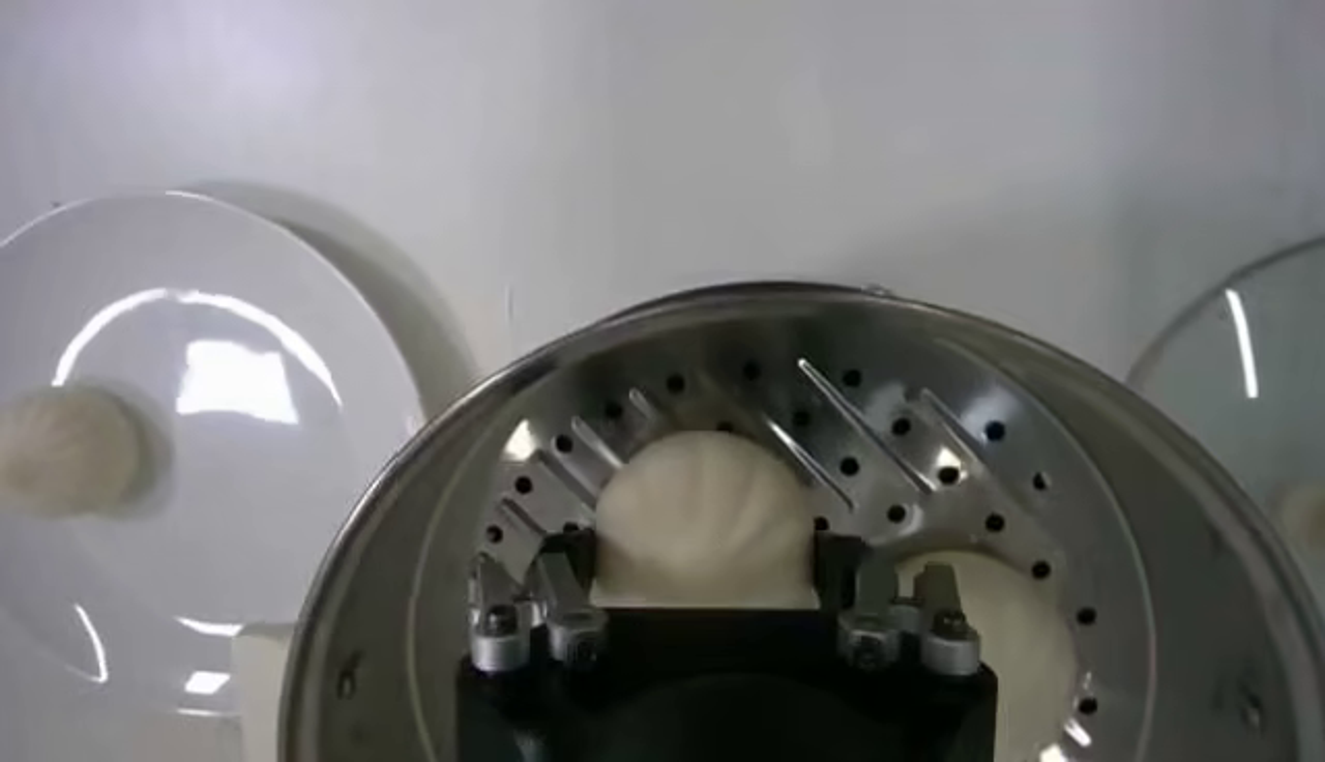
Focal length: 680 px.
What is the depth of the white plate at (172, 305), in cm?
43.4
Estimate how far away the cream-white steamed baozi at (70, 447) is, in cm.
40.6
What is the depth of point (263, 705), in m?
0.22
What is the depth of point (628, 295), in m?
0.39
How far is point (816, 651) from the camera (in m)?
0.15
